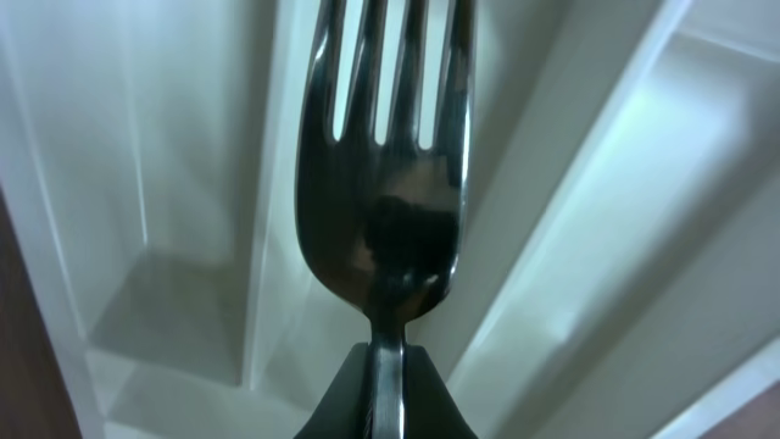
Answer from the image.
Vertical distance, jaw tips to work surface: 4.4 in
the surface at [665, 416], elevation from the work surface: 1.9 in
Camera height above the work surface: 6.9 in
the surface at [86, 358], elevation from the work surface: 1.8 in
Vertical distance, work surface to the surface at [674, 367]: 1.4 in
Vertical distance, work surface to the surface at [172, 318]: 0.9 in
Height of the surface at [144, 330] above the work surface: 1.4 in
